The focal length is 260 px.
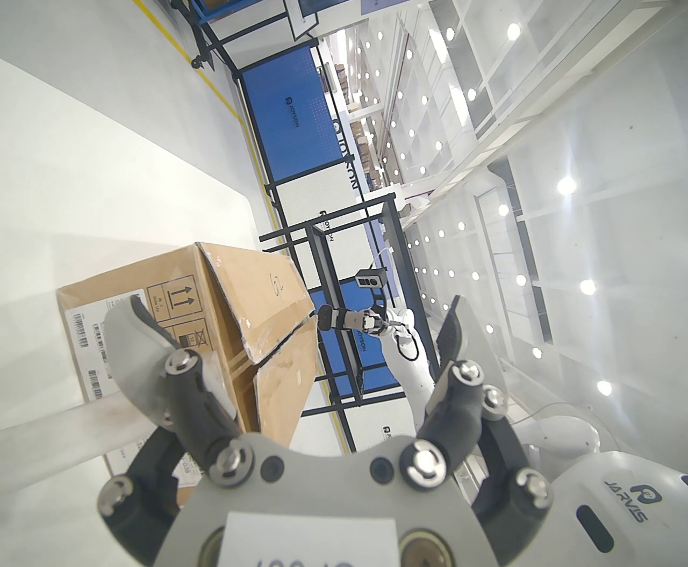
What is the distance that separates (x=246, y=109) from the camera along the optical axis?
3.255m

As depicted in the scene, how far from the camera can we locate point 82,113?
0.987 feet

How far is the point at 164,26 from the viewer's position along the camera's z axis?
1823 mm

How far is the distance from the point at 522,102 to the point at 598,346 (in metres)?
4.140

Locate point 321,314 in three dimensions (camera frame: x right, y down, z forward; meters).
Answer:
(-0.015, 0.059, 0.568)

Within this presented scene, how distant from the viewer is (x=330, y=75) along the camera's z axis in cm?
310.6

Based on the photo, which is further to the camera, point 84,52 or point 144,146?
point 84,52

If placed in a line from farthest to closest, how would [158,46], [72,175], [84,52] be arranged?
[158,46]
[84,52]
[72,175]

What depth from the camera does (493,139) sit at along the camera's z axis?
4.375 m

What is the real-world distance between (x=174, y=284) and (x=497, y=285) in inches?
250.94

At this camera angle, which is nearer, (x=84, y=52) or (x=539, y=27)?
(x=84, y=52)

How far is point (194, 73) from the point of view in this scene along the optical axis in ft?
7.126

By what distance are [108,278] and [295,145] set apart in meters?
3.443

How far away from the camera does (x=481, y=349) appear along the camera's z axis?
97 millimetres

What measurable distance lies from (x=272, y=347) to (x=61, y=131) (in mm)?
350

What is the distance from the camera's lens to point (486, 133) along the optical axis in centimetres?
446.2

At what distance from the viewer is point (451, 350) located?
101mm

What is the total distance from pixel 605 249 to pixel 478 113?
3.141m

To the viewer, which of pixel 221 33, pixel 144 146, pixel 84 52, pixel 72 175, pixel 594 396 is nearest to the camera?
pixel 72 175

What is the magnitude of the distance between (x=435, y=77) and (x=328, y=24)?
8.402 feet

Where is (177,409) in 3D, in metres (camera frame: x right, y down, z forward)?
(-0.042, 0.034, 0.069)

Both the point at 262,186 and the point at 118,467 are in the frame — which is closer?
the point at 118,467

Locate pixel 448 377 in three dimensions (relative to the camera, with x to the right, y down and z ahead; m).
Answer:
(0.037, 0.028, 0.079)
